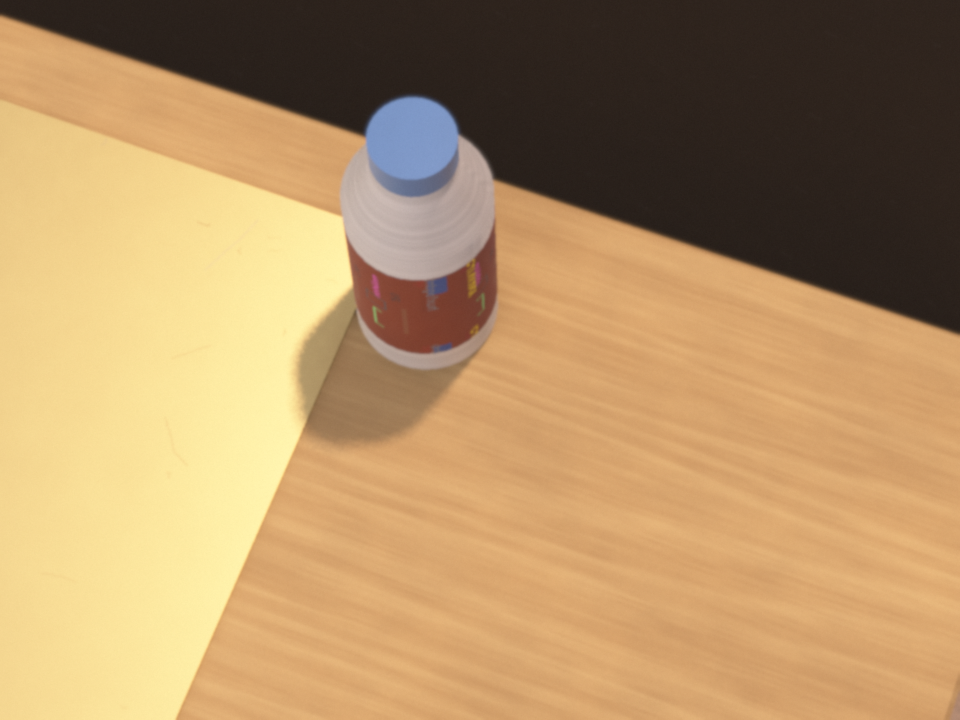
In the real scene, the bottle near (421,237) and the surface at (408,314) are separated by 54 millimeters, point to point.
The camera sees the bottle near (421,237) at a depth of 911 millimeters.
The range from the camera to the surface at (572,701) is 958 millimeters.
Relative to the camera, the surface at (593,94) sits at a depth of 1739 millimeters.
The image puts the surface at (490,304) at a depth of 987 millimeters.
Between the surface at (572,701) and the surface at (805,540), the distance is 103 millimeters.
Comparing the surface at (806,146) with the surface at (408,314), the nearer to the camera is the surface at (408,314).
